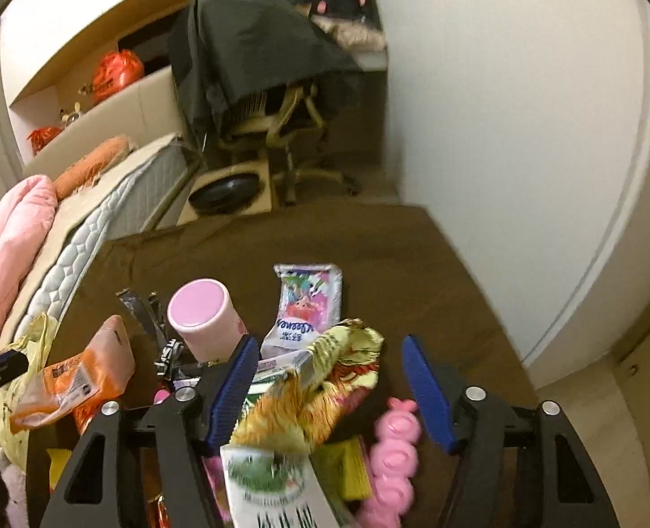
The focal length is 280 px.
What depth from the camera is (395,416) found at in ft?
0.524

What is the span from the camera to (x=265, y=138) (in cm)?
101.7

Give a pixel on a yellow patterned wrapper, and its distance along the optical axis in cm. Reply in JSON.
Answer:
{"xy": [330, 381], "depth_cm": 14.7}

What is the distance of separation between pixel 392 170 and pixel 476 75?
35.41 inches

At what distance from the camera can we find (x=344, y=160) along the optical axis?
1.602 meters

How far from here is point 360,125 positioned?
1.444 m

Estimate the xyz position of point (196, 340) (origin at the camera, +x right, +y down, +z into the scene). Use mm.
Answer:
(-89, 52, 172)

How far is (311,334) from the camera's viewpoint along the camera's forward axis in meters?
0.213

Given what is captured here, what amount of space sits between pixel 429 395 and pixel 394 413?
0.333 feet

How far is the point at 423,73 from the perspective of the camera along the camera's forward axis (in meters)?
0.660

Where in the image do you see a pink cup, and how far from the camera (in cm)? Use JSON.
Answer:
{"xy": [205, 314], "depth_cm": 17.3}

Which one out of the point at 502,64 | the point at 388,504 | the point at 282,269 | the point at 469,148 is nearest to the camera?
the point at 388,504

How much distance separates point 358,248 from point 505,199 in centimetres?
34.6

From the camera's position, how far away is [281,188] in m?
1.237

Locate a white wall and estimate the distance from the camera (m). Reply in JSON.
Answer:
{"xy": [509, 148], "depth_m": 0.382}

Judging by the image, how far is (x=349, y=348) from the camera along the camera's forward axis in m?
0.168

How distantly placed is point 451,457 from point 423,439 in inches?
1.03

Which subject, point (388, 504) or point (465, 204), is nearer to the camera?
point (388, 504)

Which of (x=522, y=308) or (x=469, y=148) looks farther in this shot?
(x=469, y=148)

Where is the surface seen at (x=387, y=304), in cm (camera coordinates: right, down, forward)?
(5.7, 3.7, 25.1)
